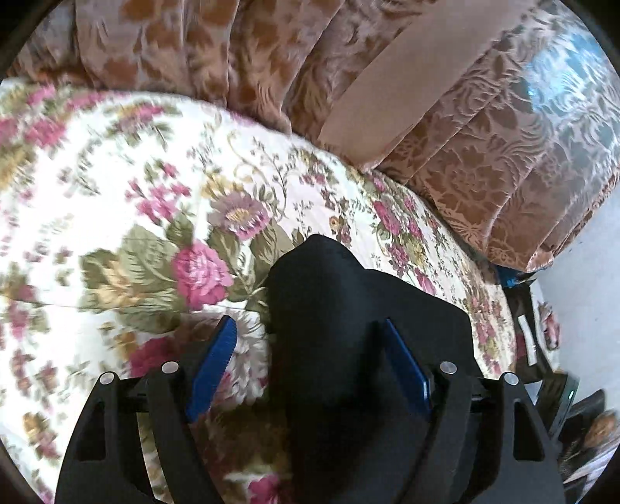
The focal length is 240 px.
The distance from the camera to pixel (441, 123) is 31.4 centimeters.
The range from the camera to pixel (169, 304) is 13.8 centimeters.
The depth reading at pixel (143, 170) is 16.5 centimeters.
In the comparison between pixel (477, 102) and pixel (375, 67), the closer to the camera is pixel (375, 67).
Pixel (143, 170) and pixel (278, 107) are 19.3 centimeters apart.
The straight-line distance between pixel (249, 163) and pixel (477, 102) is 37.0 centimeters.
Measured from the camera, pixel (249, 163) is 24.4 centimeters away.
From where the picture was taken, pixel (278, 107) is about 27.1 centimeters away.
